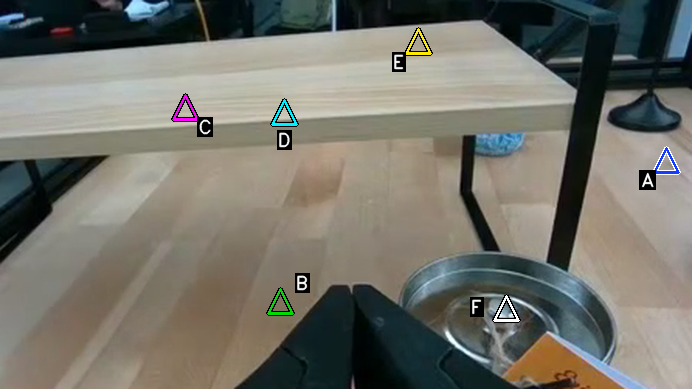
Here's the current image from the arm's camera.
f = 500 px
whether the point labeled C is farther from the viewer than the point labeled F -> yes
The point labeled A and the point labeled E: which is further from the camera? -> point labeled A
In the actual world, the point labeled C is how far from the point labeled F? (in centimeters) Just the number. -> 17.5
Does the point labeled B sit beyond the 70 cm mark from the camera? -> no
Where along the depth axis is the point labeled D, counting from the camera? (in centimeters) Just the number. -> 23.0
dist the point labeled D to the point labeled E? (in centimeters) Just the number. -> 16.4
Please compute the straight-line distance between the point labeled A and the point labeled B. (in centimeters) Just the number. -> 41.0
